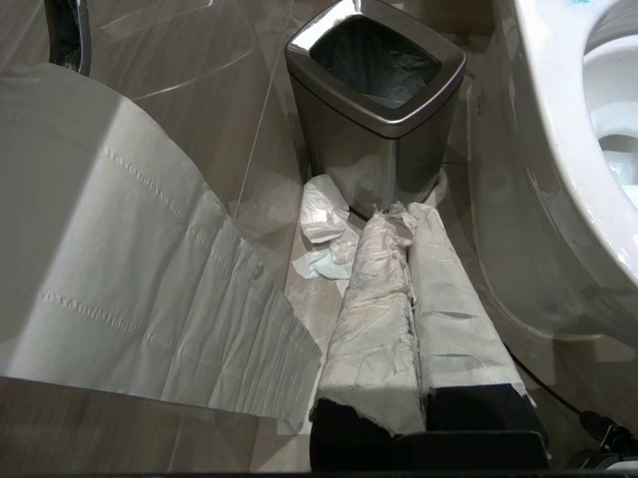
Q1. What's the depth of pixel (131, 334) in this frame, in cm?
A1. 17.6

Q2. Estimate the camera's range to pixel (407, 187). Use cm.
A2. 70.3

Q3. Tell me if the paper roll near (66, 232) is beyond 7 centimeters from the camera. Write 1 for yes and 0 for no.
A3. 1

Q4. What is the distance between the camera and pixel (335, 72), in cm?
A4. 67.0

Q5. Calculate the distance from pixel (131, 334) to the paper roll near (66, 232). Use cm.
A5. 5.2

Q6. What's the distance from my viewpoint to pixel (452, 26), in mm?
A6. 996

